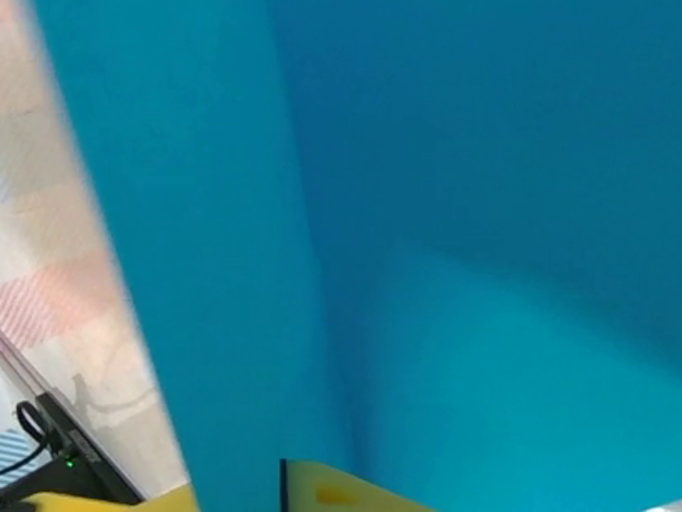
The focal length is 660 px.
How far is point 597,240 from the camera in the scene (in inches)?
3.93

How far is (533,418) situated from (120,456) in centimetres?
34.1

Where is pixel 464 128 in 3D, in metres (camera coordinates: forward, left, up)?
(0.108, -0.020, 0.020)

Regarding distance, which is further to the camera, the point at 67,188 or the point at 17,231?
the point at 17,231

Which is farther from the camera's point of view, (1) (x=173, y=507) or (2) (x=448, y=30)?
(2) (x=448, y=30)

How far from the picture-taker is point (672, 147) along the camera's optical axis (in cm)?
8.8

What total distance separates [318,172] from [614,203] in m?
0.057

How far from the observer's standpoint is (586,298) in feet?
0.344

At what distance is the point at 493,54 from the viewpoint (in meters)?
0.099

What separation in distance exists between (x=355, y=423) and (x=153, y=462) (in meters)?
0.220

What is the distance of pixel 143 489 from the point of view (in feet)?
1.258

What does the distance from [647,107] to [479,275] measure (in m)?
0.040

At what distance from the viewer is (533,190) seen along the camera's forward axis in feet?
0.341

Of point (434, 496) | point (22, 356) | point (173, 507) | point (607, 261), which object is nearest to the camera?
point (173, 507)

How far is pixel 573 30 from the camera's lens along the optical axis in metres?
0.091

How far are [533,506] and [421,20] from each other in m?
0.092

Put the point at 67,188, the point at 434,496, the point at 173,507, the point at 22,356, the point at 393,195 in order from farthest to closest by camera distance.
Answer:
the point at 22,356 → the point at 67,188 → the point at 434,496 → the point at 393,195 → the point at 173,507

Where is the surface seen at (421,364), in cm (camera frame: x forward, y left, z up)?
(13.5, -1.6, -2.2)

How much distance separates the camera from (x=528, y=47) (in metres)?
0.095

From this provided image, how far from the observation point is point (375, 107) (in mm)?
118

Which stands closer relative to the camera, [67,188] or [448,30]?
[448,30]

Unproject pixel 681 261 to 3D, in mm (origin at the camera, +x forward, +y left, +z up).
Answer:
(93, -45, -1)
